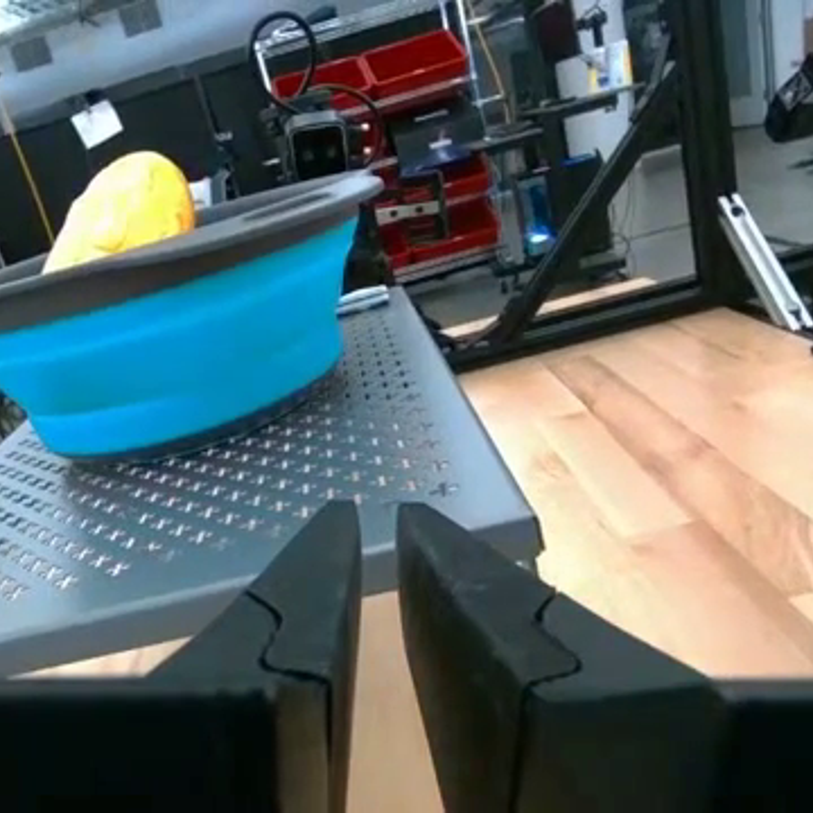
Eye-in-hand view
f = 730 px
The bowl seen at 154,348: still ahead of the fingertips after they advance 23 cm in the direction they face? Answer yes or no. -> no
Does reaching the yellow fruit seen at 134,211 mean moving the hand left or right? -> left
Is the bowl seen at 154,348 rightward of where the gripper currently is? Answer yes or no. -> no
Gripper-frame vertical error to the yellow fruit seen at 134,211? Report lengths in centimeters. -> up 3.2 cm
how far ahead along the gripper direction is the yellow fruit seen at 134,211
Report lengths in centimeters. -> 19.6 cm
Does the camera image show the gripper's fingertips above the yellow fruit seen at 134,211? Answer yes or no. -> no
